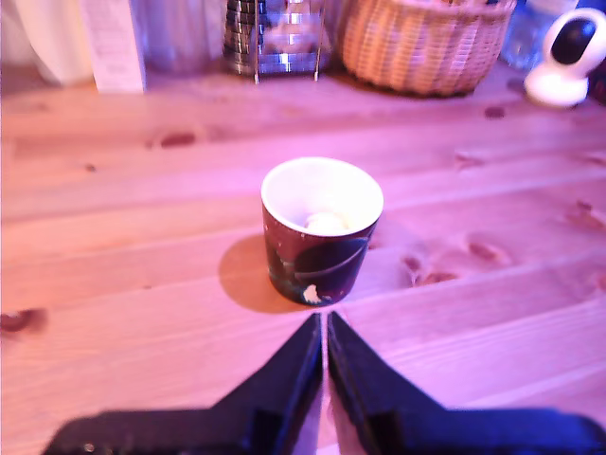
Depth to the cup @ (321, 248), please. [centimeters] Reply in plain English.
The camera is 26.5cm from the cup @ (321, 248).

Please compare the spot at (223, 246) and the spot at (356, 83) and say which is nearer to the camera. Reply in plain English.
the spot at (223, 246)

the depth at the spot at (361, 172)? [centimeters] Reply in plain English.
30.7cm or so.

